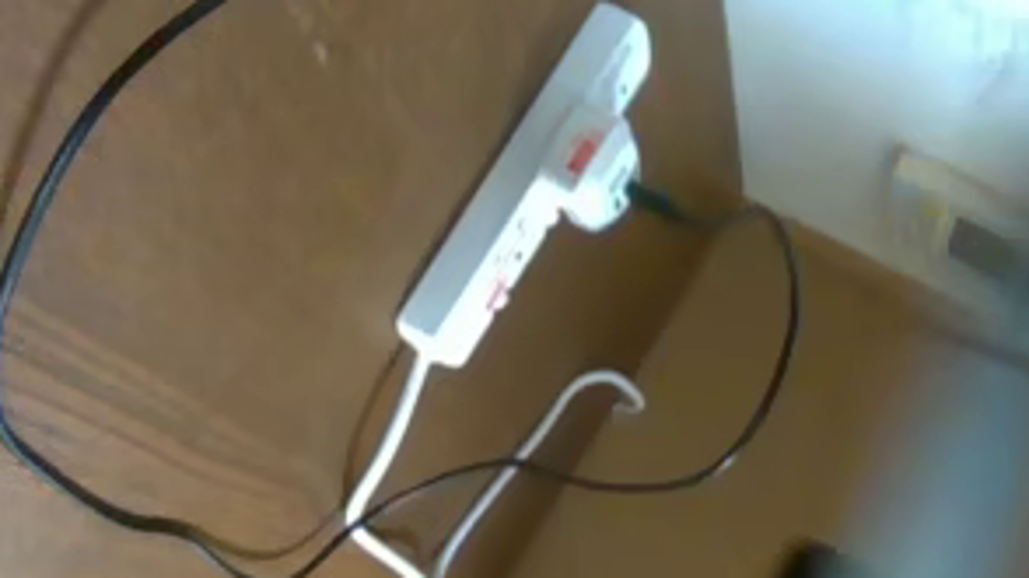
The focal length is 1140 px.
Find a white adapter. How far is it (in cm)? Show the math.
Position in the image: (561, 173)
Opposite edges: (443, 366), (649, 40)
Apparent size = √((649 − 443)² + (366 − 40)²) = 386 px
Physical size ≈ 20.8 cm
Depth = focal length × physical size / apparent size = 1140 × 20.8 / 386 = 61.4 cm
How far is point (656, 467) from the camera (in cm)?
102.2
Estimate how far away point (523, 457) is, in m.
0.88
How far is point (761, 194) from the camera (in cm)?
103.0
